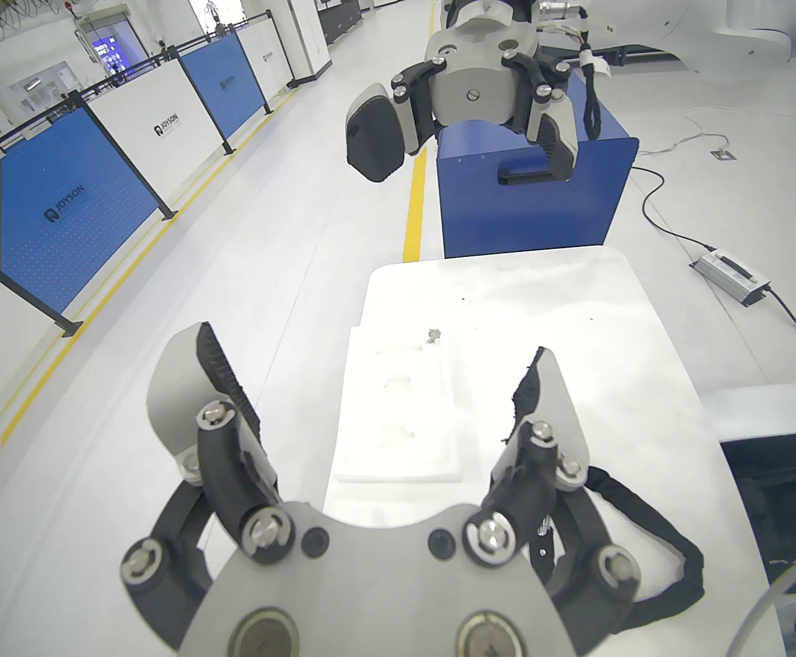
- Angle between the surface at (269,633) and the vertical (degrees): 72
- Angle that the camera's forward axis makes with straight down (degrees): 40
